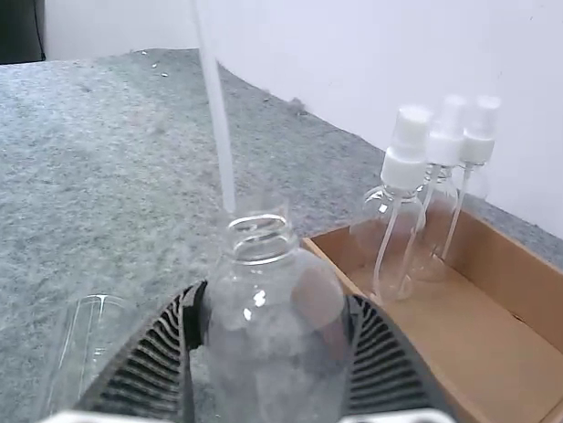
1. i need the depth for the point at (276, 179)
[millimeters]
439 millimeters
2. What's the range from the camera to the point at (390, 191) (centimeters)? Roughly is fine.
24 centimeters
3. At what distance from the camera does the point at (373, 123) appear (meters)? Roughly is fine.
0.56 meters
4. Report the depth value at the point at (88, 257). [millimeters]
298 millimeters
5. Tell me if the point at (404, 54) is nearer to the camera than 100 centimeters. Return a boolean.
true
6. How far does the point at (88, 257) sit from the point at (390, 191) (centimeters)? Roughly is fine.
21 centimeters
